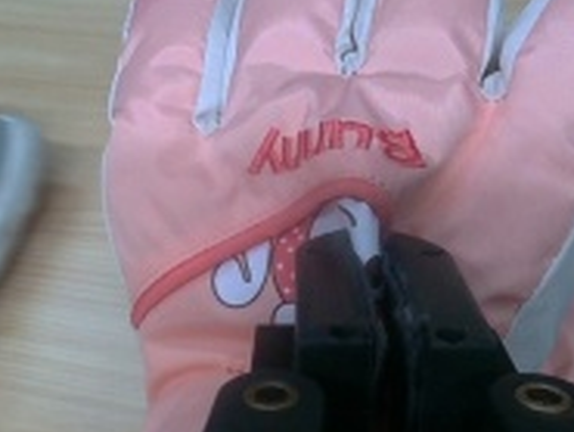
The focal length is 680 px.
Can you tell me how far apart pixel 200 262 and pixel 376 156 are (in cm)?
3.6

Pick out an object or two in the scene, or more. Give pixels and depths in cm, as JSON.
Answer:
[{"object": "pink glove", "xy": [389, 88], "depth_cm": 12.0}]

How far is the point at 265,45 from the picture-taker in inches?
5.23

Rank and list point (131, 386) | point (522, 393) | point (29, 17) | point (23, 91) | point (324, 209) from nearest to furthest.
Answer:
1. point (522, 393)
2. point (324, 209)
3. point (131, 386)
4. point (23, 91)
5. point (29, 17)

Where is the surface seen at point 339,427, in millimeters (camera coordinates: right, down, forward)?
(6, 25, 78)

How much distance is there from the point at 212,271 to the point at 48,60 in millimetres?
221

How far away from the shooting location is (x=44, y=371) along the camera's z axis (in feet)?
0.720

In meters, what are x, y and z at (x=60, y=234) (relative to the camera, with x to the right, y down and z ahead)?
(-0.083, 0.007, 0.250)

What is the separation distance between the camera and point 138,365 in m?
0.217

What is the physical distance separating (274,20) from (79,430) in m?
0.141

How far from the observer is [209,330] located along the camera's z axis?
0.117 m

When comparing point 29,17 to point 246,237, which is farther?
point 29,17

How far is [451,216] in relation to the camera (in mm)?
117

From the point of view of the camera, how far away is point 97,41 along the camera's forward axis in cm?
30.7

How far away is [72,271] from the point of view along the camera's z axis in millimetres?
240

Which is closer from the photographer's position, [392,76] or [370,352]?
[370,352]

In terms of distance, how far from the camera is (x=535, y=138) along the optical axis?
115mm

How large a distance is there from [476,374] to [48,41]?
0.285m
